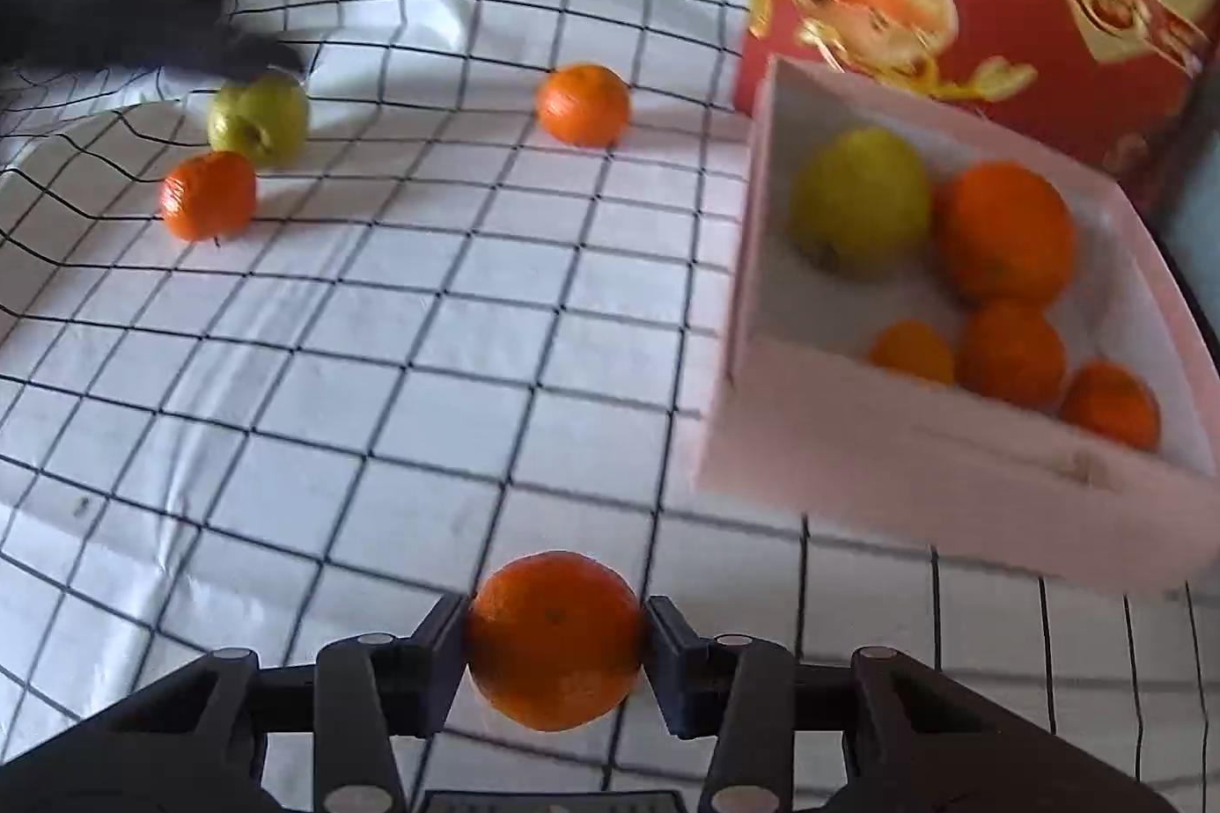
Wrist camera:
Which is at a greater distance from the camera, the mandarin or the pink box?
pink box
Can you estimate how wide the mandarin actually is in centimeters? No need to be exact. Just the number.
3
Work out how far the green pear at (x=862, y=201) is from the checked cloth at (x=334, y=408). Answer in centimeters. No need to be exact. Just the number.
21
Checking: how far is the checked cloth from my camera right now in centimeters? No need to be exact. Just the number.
22
